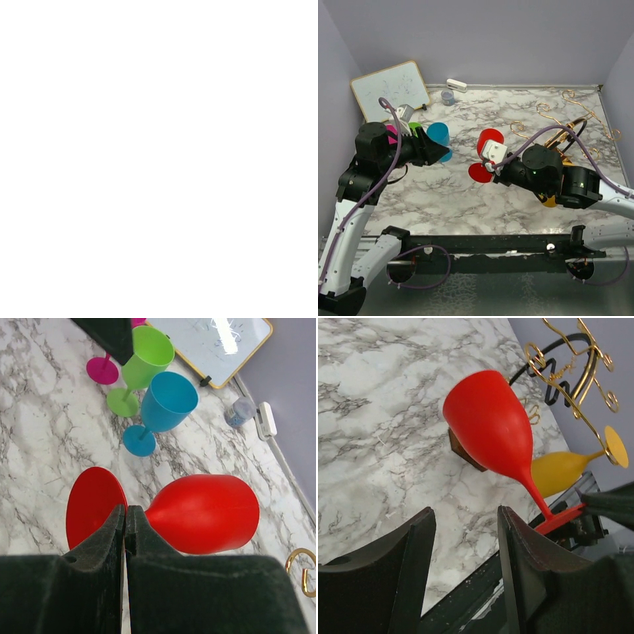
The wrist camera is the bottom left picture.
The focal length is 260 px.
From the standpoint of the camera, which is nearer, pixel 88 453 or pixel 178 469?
pixel 88 453

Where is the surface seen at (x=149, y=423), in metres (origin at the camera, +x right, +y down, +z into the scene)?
(-0.015, -0.089, 0.444)

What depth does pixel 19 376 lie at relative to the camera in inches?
19.21

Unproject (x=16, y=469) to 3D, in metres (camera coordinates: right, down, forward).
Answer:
(-0.243, -0.012, 0.429)

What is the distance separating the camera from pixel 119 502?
0.510ft

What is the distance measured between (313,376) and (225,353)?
21.3cm

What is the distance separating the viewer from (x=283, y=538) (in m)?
0.632

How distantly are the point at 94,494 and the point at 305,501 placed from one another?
0.695m

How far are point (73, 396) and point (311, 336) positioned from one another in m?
0.550

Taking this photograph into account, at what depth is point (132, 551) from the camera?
8.5cm

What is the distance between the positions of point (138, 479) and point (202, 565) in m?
0.489

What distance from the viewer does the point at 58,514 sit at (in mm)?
434

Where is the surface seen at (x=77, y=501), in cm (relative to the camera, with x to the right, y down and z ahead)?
(-5.8, 1.9, 18.1)

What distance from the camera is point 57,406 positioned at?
0.500 meters

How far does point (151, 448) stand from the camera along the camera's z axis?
555 mm

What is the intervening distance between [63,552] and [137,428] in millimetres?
291

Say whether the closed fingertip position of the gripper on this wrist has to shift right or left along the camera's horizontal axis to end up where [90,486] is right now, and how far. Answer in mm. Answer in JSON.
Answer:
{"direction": "left", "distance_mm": 29}

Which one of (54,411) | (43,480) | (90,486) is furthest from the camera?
(54,411)

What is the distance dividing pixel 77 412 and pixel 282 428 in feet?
1.785

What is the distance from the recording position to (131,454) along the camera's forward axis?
53.5 centimetres

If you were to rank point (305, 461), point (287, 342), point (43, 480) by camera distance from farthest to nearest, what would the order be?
1. point (305, 461)
2. point (287, 342)
3. point (43, 480)

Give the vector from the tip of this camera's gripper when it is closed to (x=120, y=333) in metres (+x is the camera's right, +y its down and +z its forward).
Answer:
(-0.006, -0.109, 0.013)

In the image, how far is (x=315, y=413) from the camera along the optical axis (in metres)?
0.650

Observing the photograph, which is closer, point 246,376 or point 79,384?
point 79,384

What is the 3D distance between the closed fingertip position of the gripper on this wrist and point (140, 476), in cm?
37.8

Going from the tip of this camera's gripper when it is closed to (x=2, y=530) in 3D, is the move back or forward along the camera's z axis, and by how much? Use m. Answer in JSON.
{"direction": "forward", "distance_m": 0.241}

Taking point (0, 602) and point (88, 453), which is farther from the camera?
point (88, 453)
